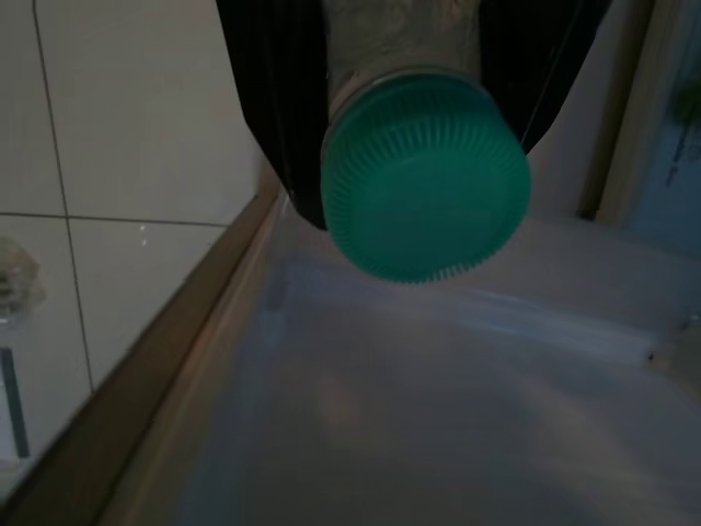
the green cap seen at <425, 182> depth value = 6.2 centimeters.
the point at <314, 373> observed depth = 27.7 centimeters.
the point at <682, 95> depth from viewpoint = 55.1 centimeters.
distance camera to the point at <394, 197> = 6.3 centimeters.
the point at <311, 389> camera depth = 26.1 centimeters.
nearer to lens (the point at <56, 182> / the point at <424, 320>) = The point at <424, 320>.
the point at <658, 113> depth (from camera) = 57.9 centimeters.
